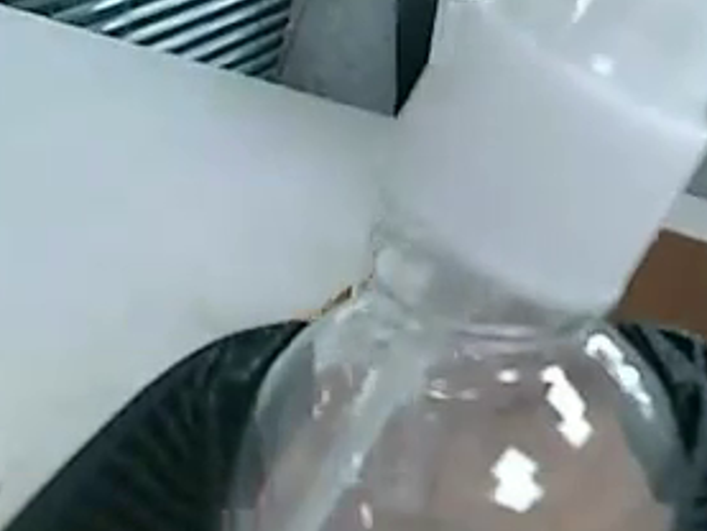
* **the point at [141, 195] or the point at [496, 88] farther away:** The point at [141, 195].
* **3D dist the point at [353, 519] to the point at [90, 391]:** 10.4 in.
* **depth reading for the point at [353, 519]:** 4.1 in.
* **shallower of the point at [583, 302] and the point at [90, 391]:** The point at [583, 302].
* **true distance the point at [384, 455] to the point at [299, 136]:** 16.2 in.
